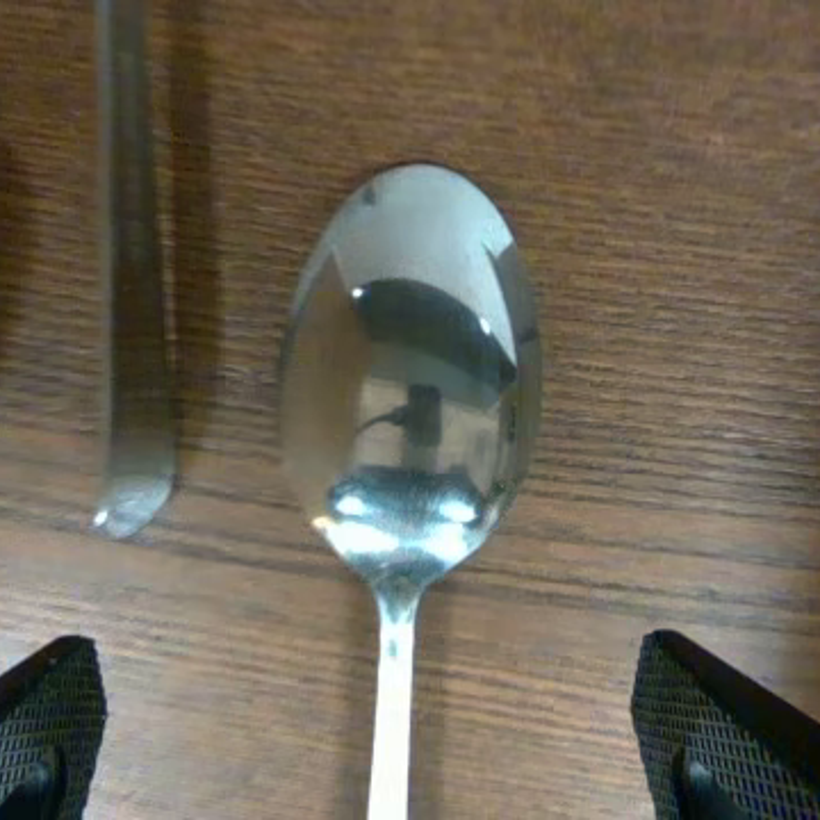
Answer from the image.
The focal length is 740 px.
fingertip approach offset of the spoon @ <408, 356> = 39 mm
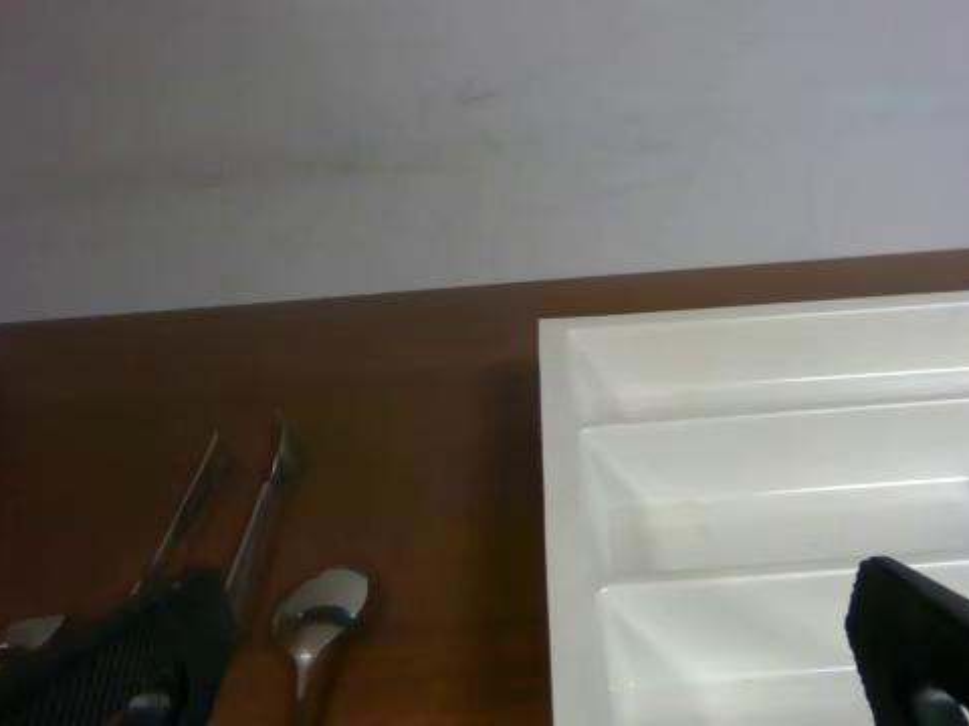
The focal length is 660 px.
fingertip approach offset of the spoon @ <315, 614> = 149 mm
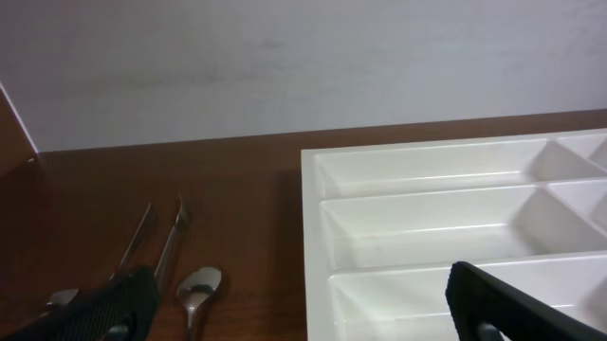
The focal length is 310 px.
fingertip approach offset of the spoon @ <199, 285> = 153 mm
